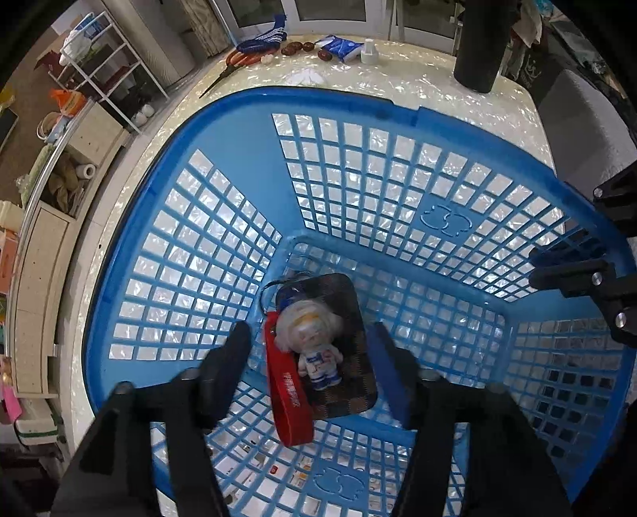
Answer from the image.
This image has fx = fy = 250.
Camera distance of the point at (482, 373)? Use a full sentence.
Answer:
The camera sees the point at (482, 373) at a depth of 158 mm.
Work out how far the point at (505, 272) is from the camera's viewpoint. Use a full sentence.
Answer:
The distance from the camera to the point at (505, 272) is 138 mm.
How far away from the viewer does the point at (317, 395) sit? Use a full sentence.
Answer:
In this image, the depth of the point at (317, 395) is roughly 150 mm.
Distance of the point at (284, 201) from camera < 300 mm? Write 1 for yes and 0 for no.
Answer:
1
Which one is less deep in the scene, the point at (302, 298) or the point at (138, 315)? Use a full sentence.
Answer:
The point at (302, 298) and the point at (138, 315) differ in depth, and the closer of them is the point at (138, 315).
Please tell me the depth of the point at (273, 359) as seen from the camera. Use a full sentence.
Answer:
Seen from the camera, the point at (273, 359) lies at a depth of 143 mm.
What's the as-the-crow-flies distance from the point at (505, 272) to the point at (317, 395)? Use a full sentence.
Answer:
As the crow flies, the point at (505, 272) to the point at (317, 395) is 161 mm.
